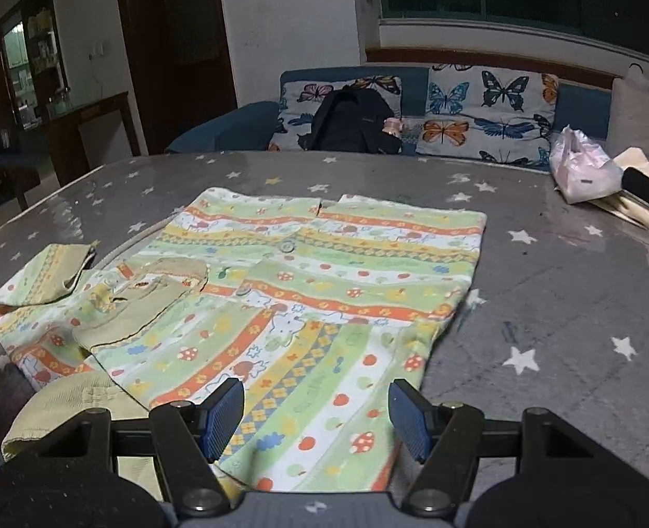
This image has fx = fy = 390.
Q1. I need to know which is nearer the camera, the star-print table seen at (576, 307) or the spot at (469, 444).
A) the star-print table seen at (576, 307)
B) the spot at (469, 444)
A1. B

Q2. I need to know which is nearer the camera, the spot at (264, 16) or the spot at (63, 135).
A) the spot at (63, 135)
B) the spot at (264, 16)
A2. B

Q3. I need to know which is nearer the camera, the spot at (37, 183) or the spot at (622, 139).
A) the spot at (622, 139)
B) the spot at (37, 183)
A3. A

Q4. I need to know which is nearer the camera, the spot at (259, 197) or the spot at (217, 64).
A) the spot at (217, 64)
B) the spot at (259, 197)
A4. B

